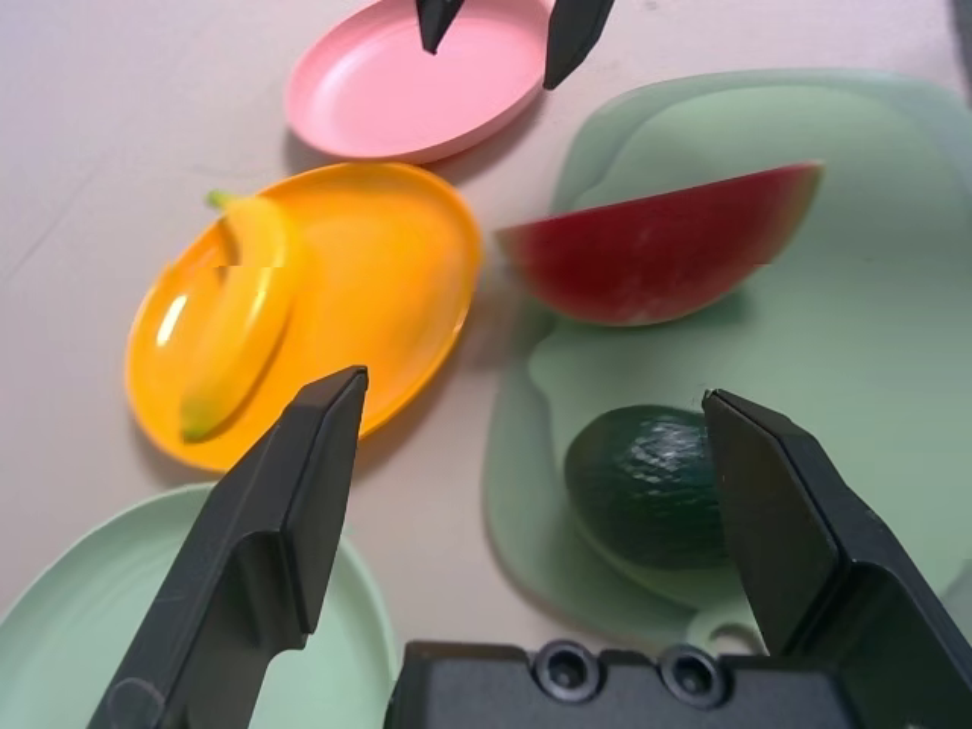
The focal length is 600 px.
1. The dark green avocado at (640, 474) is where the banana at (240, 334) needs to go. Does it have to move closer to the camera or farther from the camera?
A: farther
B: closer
B: closer
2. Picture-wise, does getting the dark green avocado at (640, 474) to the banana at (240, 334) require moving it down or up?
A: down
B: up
B: up
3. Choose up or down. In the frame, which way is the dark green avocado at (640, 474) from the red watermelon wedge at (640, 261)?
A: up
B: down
B: down
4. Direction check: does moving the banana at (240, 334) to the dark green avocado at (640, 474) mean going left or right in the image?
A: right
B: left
A: right
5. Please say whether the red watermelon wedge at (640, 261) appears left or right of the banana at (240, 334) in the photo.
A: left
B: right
B: right
